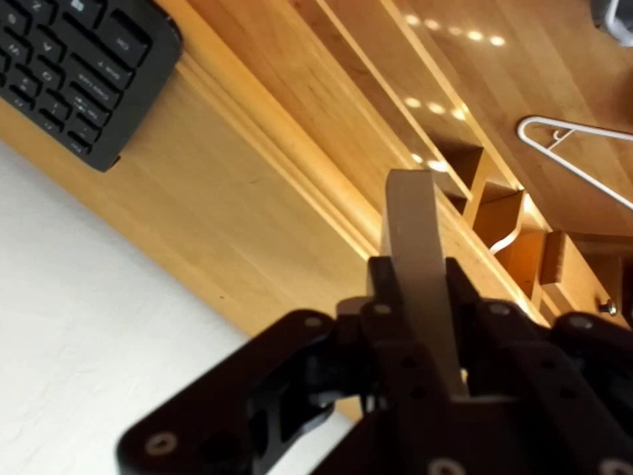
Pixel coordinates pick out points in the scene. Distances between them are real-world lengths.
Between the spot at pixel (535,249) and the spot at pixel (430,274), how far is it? 0.469 m
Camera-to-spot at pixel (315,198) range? 0.293 m
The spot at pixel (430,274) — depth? 0.154 m
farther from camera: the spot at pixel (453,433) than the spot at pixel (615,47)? no
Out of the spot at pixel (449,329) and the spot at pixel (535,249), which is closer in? the spot at pixel (449,329)
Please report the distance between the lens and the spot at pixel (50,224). 0.430 m
